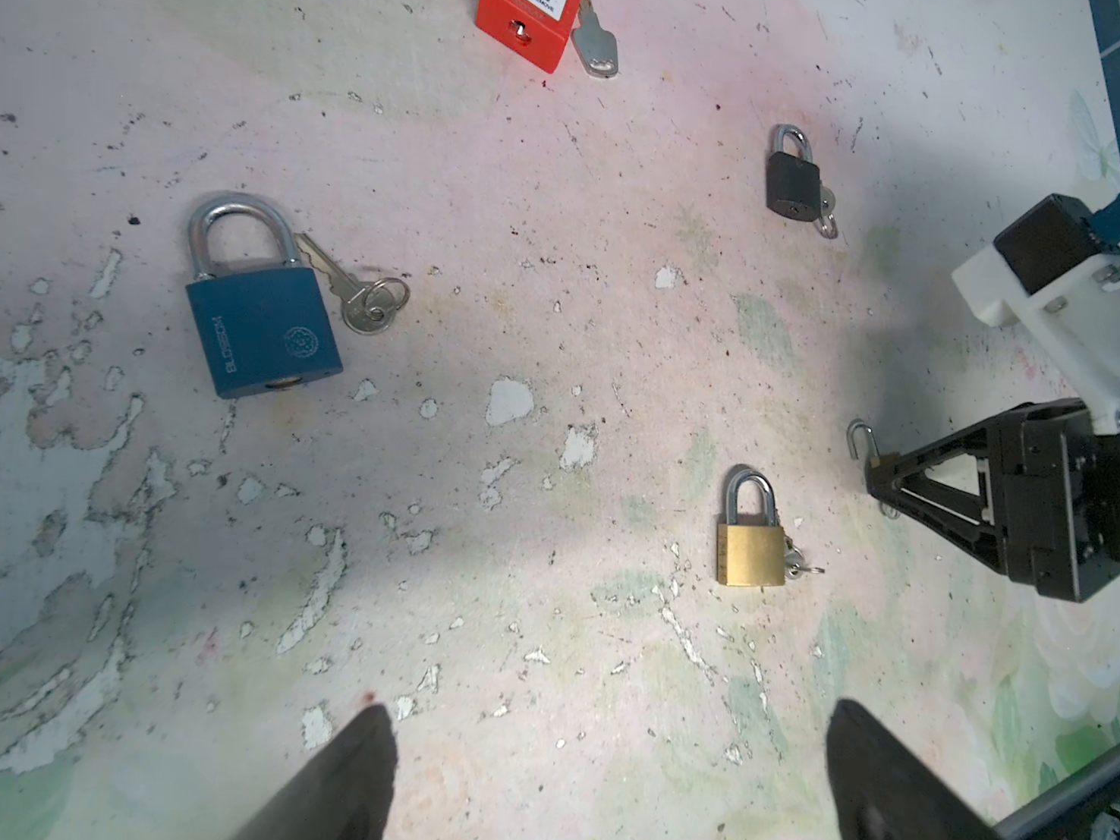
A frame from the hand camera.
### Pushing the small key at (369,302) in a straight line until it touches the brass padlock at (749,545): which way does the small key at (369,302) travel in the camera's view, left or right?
right

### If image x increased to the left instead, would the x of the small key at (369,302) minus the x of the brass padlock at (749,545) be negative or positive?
positive

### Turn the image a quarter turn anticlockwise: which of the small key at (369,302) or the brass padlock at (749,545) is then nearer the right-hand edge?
the brass padlock

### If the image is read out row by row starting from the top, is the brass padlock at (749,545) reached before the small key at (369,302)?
no

